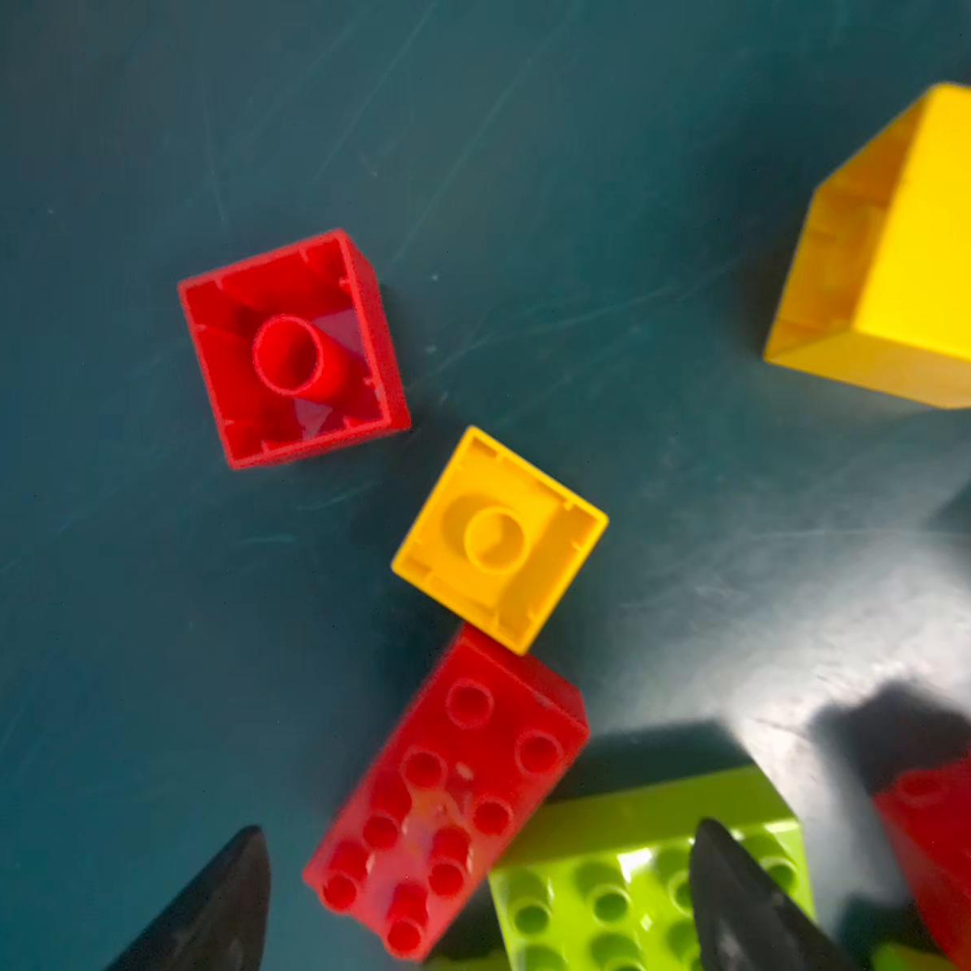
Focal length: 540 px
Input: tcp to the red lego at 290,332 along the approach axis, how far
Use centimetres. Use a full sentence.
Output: Only counting the approach direction, the red lego at 290,332 is forward of the fingertip plane by 4.2 centimetres.
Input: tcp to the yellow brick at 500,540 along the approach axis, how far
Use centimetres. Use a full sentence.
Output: Only counting the approach direction, the yellow brick at 500,540 is forward of the fingertip plane by 3.8 centimetres.
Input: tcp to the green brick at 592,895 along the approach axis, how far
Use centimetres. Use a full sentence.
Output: Only counting the approach direction, the green brick at 592,895 is forward of the fingertip plane by 0.9 centimetres.
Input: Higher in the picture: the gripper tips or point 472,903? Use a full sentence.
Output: The gripper tips are higher in the picture.
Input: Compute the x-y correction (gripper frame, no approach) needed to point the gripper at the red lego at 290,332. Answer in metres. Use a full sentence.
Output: In the gripper frame, pointing the fingers straight at the red lego at 290,332 calls for a shift of 0.033 metres to the left and 0.073 metres up.
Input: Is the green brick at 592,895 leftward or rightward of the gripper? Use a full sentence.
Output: Horizontally, the green brick at 592,895 is offset from the gripper to the right.
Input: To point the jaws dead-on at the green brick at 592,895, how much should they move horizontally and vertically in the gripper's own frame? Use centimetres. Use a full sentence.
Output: The sideways and vertical offset from the gripper's axis to the green brick at 592,895 is 2.5 centimetres to the right and 2.7 centimetres down.
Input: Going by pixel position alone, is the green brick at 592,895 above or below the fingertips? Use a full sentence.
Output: The green brick at 592,895 appears below the fingertips in the photo.
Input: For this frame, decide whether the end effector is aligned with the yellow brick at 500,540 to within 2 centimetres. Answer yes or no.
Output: No.
